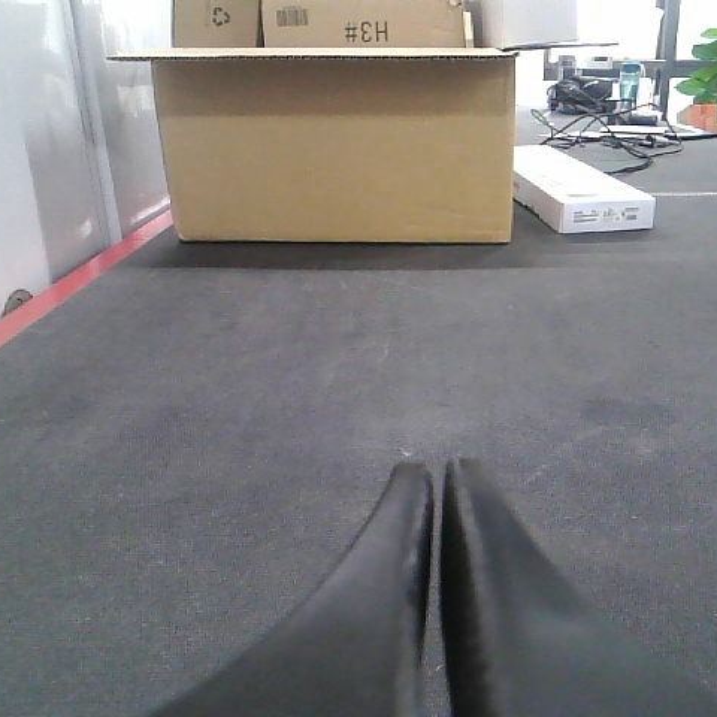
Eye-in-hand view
From the image, estimate how long the cardboard box at pixel 295,145 really is. In m, please. Format: JSON -> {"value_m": 0.444}
Estimate the camera's range to the cardboard box at pixel 295,145. In m, please. Format: JSON -> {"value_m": 0.951}
